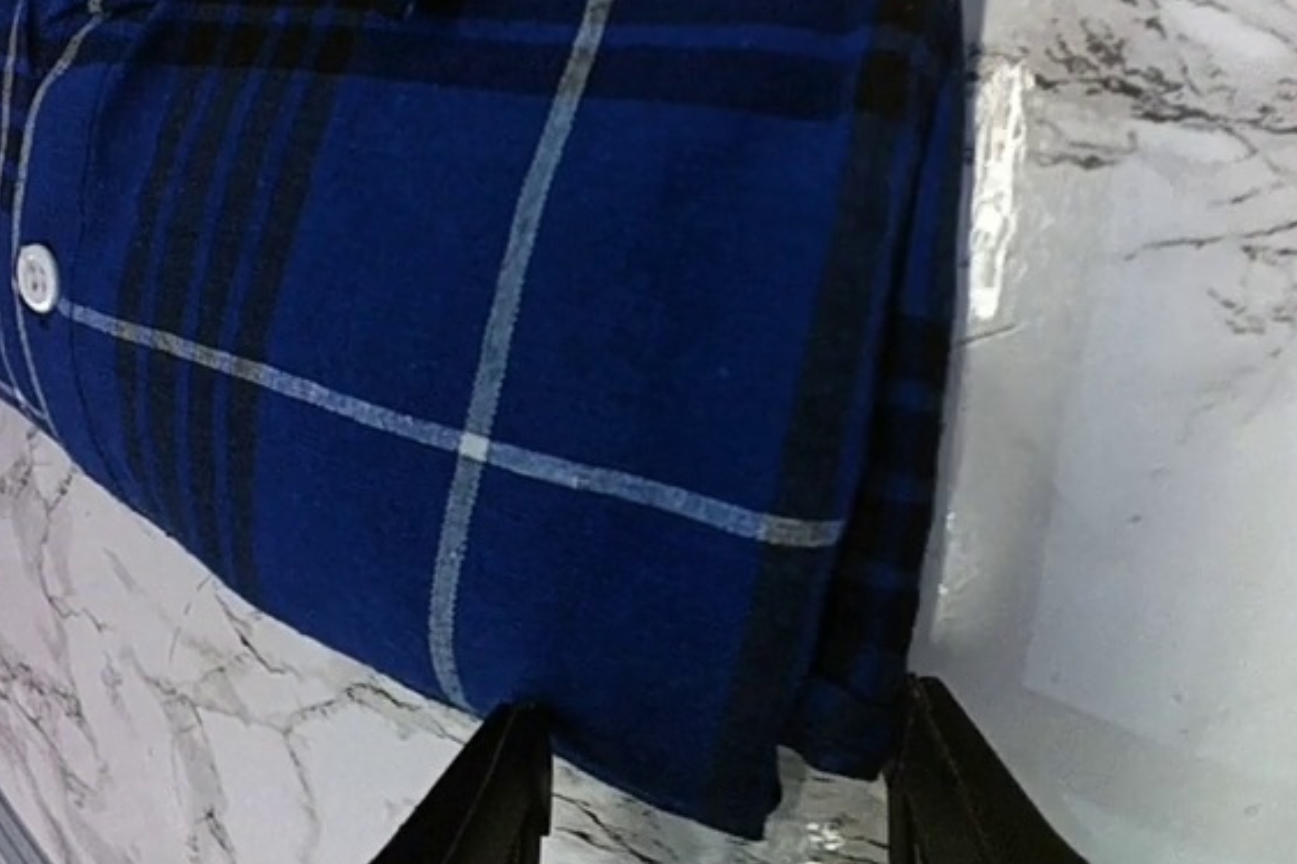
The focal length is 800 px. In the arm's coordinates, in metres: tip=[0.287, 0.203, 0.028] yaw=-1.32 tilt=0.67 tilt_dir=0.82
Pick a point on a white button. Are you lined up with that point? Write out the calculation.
White button: at (35, 260)
Where the gripper would land if lowered vertically: (696, 741)
Error right in the image ~ -0.112 m
Error up in the image ~ 0.069 m
Image right, in the arm's axes = (cos(yaw), sin(yaw)) = (cos(-1.32), sin(-1.32)) = (0.248, -0.969)
Image up, in the arm's axes = (-sin(yaw), cos(yaw)) = (0.969, 0.248)
Move = error right * image right + error up * image up = -0.112 * (0.248, -0.969) + 0.069 * (0.969, 0.248) = (0.039, 0.126) m
New position = tip + move = (0.287, 0.203) + (0.039, 0.126) = (0.326, 0.329) m
Distance to move = sqrt(0.039**2 + 0.126**2) = 0.132 m
Lined up (within 0.02 m)? 0.132 >= 0.02, so no
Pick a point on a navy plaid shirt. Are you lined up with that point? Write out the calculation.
Navy plaid shirt: at (462, 163)
Where the gripper would land if lowered vertically: (696, 741)
Error right in the image ~ -0.023 m
Error up in the image ~ 0.074 m
Image right, in the arm's axes = (cos(yaw), sin(yaw)) = (cos(-1.32), sin(-1.32)) = (0.248, -0.969)
Image up, in the arm's axes = (-sin(yaw), cos(yaw)) = (0.969, 0.248)
Move = error right * image right + error up * image up = -0.023 * (0.248, -0.969) + 0.074 * (0.969, 0.248) = (0.066, 0.041) m
New position = tip + move = (0.287, 0.203) + (0.066, 0.041) = (0.353, 0.244) m
Distance to move = sqrt(0.066**2 + 0.041**2) = 0.078 m
Lined up (within 0.02 m)? 0.078 >= 0.02, so no
